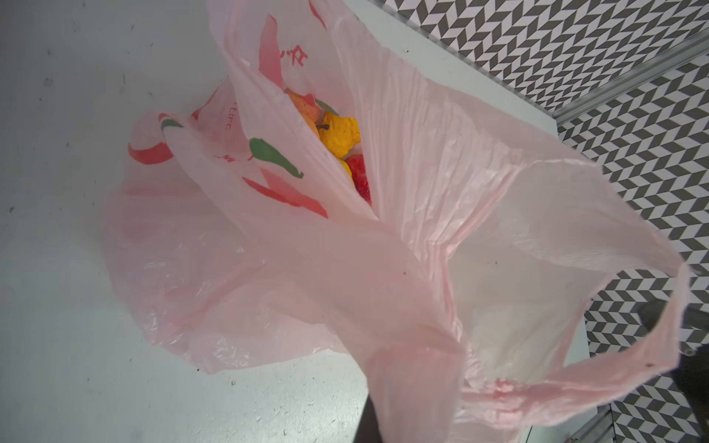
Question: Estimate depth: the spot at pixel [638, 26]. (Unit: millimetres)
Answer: Looks like 464 millimetres.

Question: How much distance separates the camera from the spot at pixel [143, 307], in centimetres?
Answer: That's 19.5 centimetres.

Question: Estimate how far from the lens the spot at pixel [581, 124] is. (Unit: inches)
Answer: About 26.7 inches.

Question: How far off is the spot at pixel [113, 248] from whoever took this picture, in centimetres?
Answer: Approximately 19.0 centimetres.

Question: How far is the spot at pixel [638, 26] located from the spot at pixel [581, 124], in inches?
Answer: The distance is about 9.7 inches.

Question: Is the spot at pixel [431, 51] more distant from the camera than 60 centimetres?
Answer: no

